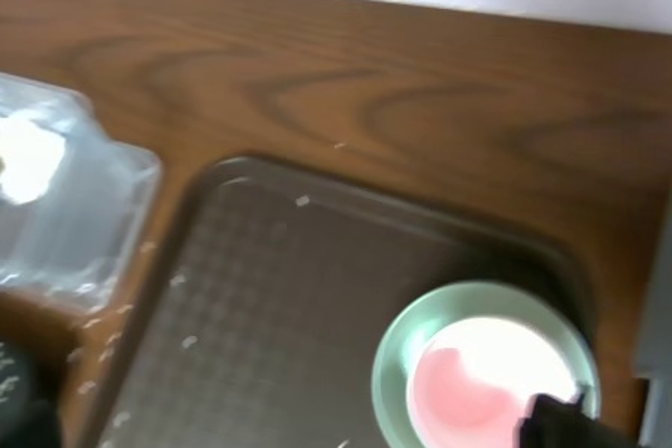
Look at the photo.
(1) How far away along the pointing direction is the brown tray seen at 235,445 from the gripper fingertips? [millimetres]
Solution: 182 millimetres more.
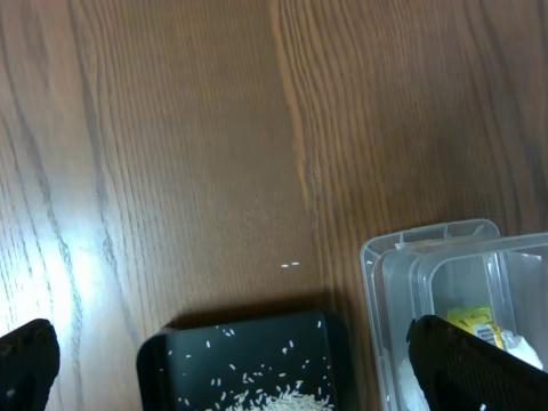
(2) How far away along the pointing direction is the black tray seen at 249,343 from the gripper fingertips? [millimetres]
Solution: 195 millimetres more.
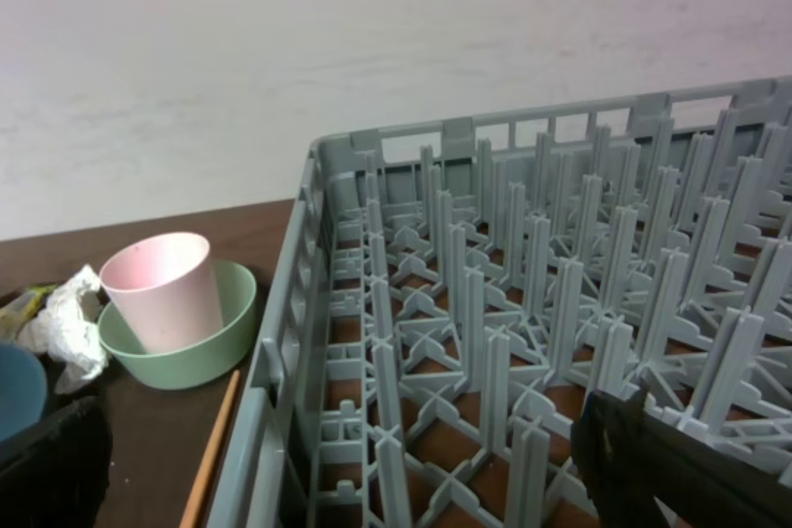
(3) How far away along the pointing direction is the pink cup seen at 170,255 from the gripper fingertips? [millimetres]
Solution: 250 millimetres more.
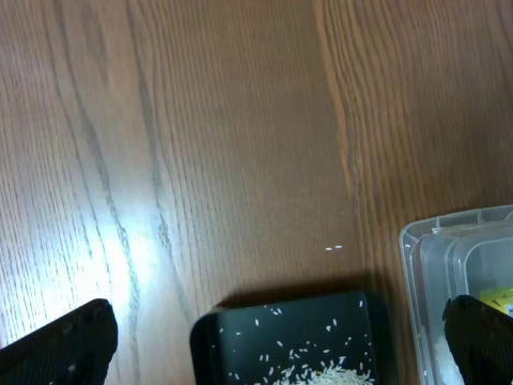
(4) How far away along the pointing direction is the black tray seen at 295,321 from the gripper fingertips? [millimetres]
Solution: 194 millimetres more.
